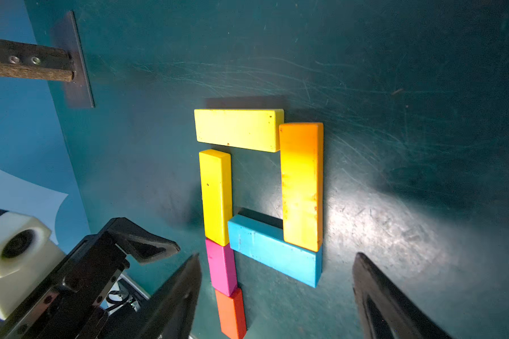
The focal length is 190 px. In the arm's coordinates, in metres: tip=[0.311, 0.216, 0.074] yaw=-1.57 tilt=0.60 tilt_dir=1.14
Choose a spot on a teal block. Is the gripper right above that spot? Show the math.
Teal block: at (256, 239)
Going straight down, the gripper lands at: (311, 224)
Error right in the picture ~ -0.051 m
Error up in the picture ~ -0.030 m
Picture right, in the arm's axes = (cos(yaw), sin(yaw)) = (cos(-1.57), sin(-1.57)) = (0.001, -1.000)
Picture up, in the arm's axes = (-sin(yaw), cos(yaw)) = (1.000, 0.001)
Move = error right * picture right + error up * picture up = -0.051 * (0.001, -1.000) + (-0.030) * (1.000, 0.001) = (-0.030, 0.051) m
Goal = tip + move = (0.311, 0.216) + (-0.030, 0.051) = (0.281, 0.267) m
Length of the move = sqrt((-0.030)**2 + 0.051**2) = 0.059 m
Lined up (within 0.02 m)? 0.059 >= 0.02, so no
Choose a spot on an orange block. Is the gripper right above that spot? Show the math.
Orange block: at (229, 303)
Going straight down, the gripper lands at: (311, 224)
Error right in the picture ~ -0.092 m
Error up in the picture ~ -0.124 m
Picture right, in the arm's axes = (cos(yaw), sin(yaw)) = (cos(-1.57), sin(-1.57)) = (0.001, -1.000)
Picture up, in the arm's axes = (-sin(yaw), cos(yaw)) = (1.000, 0.001)
Move = error right * picture right + error up * picture up = -0.092 * (0.001, -1.000) + (-0.124) * (1.000, 0.001) = (-0.124, 0.092) m
Goal = tip + move = (0.311, 0.216) + (-0.124, 0.092) = (0.187, 0.308) m
Length of the move = sqrt((-0.124)**2 + 0.092**2) = 0.154 m
Lined up (within 0.02 m)? 0.154 >= 0.02, so no
